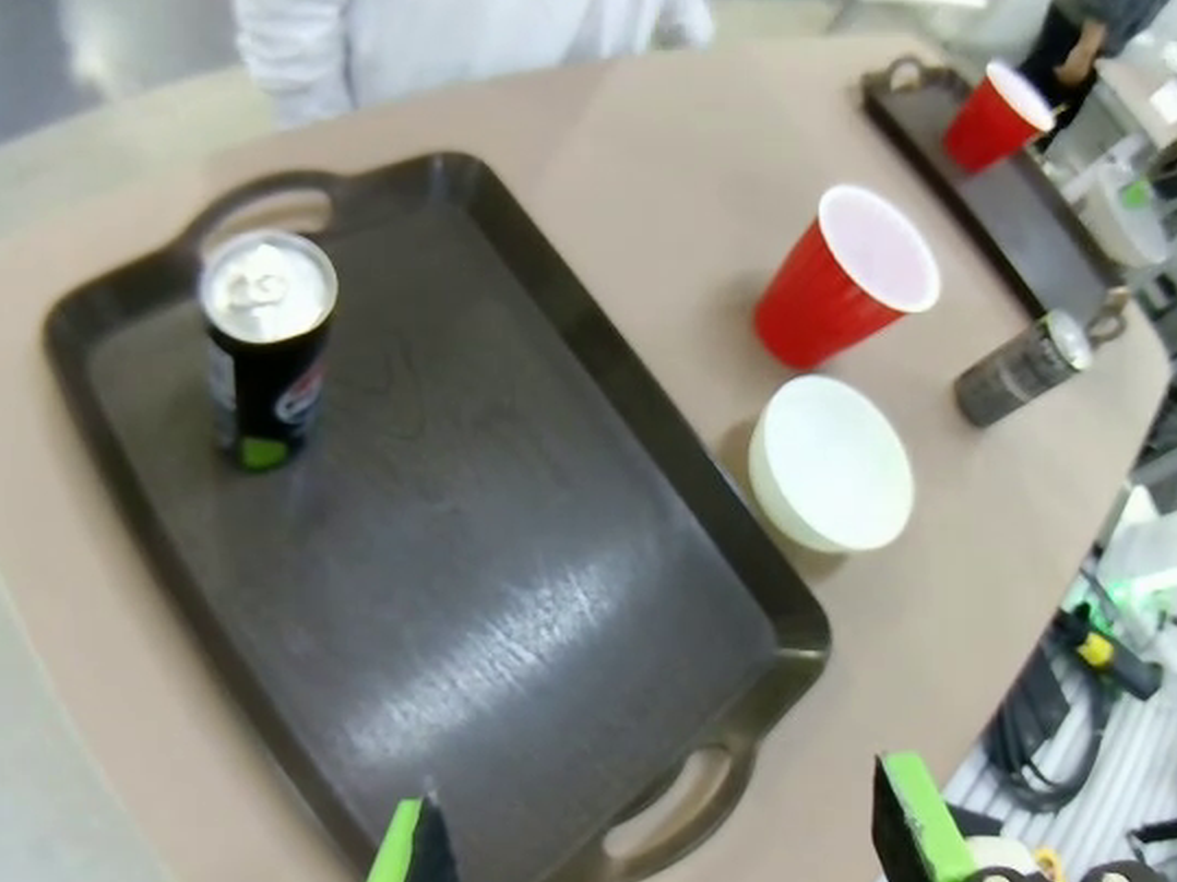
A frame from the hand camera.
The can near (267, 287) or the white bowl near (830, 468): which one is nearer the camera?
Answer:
can
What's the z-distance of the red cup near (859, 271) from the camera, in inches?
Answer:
19
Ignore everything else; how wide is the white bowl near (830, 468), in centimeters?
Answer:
11
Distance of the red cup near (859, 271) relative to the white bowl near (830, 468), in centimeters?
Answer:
13
